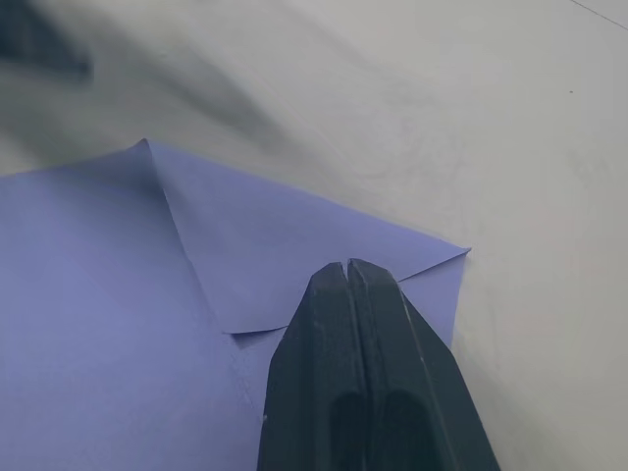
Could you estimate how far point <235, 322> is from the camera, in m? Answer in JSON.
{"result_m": 0.093}

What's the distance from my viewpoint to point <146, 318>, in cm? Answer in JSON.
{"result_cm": 9.1}

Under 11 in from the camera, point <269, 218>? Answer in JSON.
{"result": true}

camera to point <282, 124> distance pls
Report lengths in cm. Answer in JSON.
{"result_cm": 14.3}

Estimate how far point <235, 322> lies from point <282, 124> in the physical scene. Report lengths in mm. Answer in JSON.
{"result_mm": 80}

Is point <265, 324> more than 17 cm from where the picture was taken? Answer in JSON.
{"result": false}

